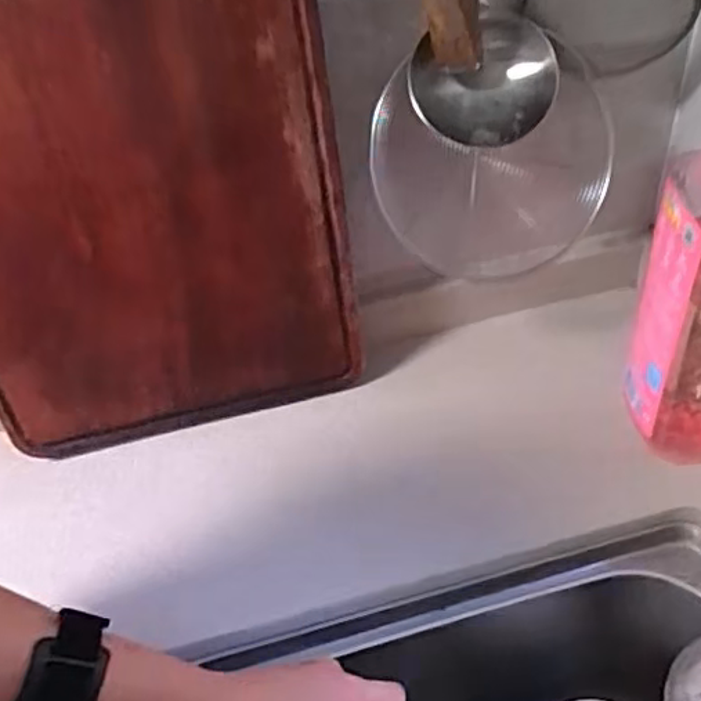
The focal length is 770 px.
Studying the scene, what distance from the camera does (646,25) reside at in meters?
0.504

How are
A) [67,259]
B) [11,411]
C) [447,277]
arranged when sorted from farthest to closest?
1. [447,277]
2. [11,411]
3. [67,259]

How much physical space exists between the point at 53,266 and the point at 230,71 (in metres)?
0.174

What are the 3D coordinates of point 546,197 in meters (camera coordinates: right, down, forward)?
(0.157, -0.123, 0.605)

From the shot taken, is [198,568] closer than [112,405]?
Yes

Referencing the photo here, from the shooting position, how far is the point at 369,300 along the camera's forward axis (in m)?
0.623

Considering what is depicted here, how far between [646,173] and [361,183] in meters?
0.247

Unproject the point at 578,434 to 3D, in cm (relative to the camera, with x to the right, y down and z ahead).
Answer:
(17.2, 6.4, 57.1)

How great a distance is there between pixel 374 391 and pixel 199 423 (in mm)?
139

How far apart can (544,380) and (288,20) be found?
32.5 centimetres

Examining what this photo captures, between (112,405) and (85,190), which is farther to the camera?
(112,405)

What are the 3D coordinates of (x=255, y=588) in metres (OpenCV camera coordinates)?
(-0.062, 0.156, 0.517)

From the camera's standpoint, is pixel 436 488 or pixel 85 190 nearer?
pixel 85 190

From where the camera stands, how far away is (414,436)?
59.1 centimetres

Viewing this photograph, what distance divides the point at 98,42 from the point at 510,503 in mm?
393

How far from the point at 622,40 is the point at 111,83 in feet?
1.105

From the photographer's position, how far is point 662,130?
0.615 m

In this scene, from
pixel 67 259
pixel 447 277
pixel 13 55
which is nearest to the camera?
pixel 13 55

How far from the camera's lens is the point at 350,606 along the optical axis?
1.674 feet

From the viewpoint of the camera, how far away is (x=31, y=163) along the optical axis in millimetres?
467

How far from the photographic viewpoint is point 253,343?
587mm

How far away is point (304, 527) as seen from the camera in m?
0.547

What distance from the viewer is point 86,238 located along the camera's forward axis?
50.3 centimetres
